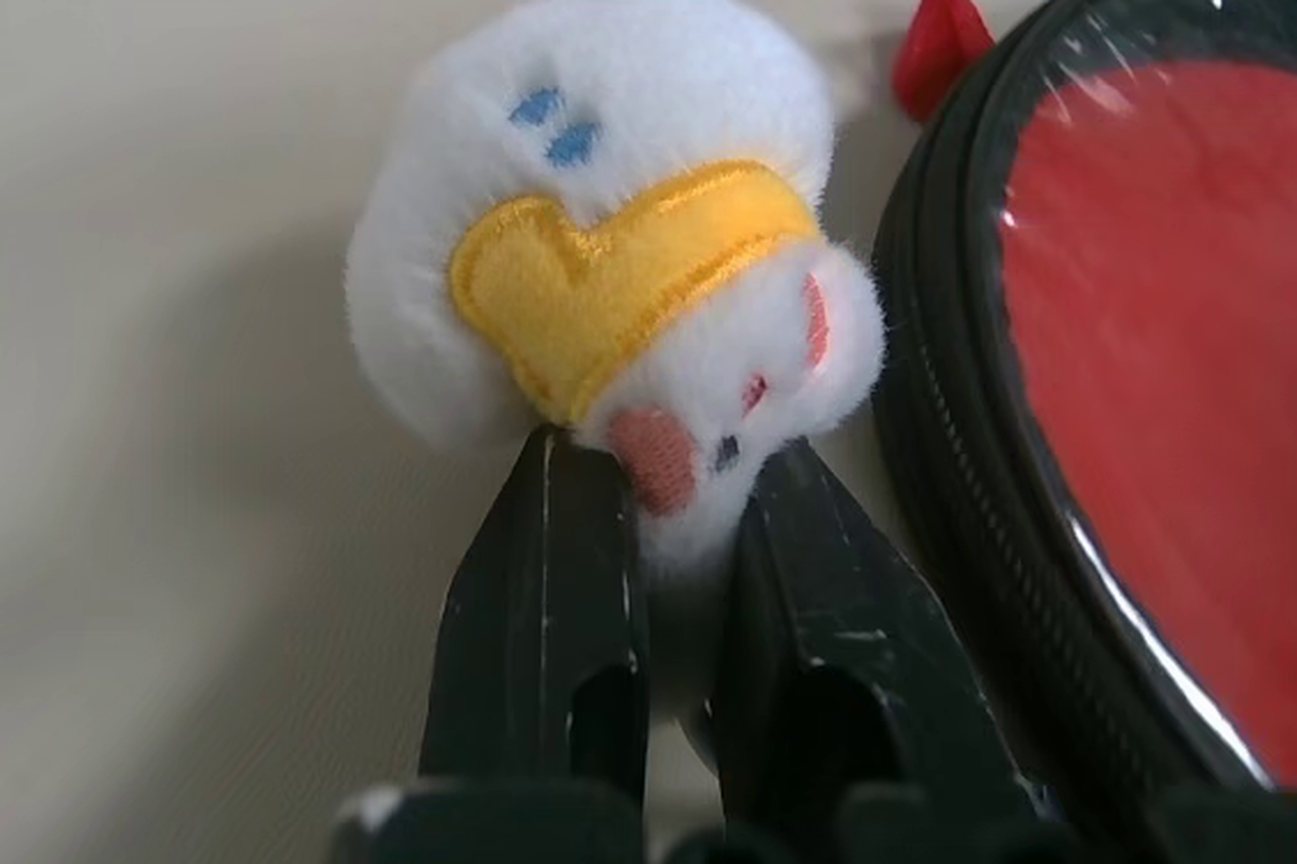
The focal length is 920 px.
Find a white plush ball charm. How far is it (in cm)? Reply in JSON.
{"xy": [611, 252], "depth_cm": 7.6}
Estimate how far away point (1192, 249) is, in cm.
14.3
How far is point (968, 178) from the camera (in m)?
0.122
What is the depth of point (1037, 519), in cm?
10.2
